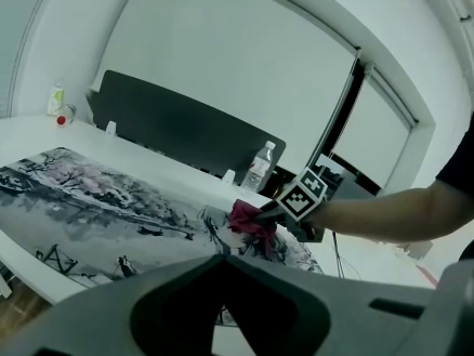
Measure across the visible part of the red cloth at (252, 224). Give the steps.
True size ≈ 13.8 cm
Edge pixels: (233, 210), (273, 240)
Apparent size = √((273 − 233)² + (240 − 210)²) = 50 px
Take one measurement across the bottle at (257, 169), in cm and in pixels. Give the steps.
True size ≈ 19.5 cm
Edge pixels: (249, 189), (271, 142)
Apparent size = √((271 − 249)² + (189 − 142)²) = 52 px
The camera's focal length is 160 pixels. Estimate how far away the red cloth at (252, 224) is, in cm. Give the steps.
Depth = focal length × true size / apparent size = 160 × 13.8 / 50 = 44.2 cm
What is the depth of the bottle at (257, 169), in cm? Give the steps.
Depth = focal length × true size / apparent size = 160 × 19.5 / 52 = 60.0 cm
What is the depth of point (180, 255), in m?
0.257
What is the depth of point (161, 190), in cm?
41.5
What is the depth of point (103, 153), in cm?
44.7
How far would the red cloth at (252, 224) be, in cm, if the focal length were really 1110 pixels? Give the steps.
Depth = focal length × true size / apparent size = 1110 × 13.8 / 50 = 306.4 cm
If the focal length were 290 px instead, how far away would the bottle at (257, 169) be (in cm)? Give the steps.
Depth = focal length × true size / apparent size = 290 × 19.5 / 52 = 108.8 cm
